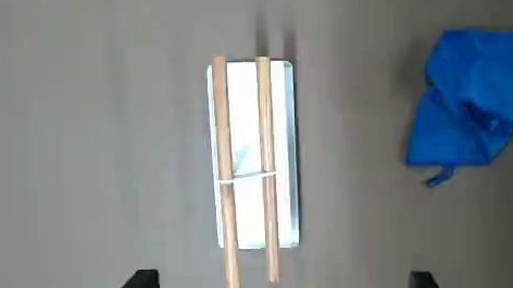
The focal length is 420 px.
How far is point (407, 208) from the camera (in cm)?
55.2
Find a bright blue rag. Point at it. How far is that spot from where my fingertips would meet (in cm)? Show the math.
Where the fingertips would meet: pixel (287, 277), depth ~ 15.6 cm
Bright blue rag: pixel (467, 119), depth ~ 53.1 cm
Ahead = object depth - fingertip depth = 53.1 - 15.6 = 37.5 cm
Right of the fingertips ~ 20.8 cm
Down from the fingertips ~ -7.8 cm
Straight-line distance = sqrt(ahead**2 + right**2 + down**2) = sqrt(37.5**2 + 20.8**2 + (-7.8)**2) = 43.6 cm
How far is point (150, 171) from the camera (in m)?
0.537
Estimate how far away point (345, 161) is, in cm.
54.2
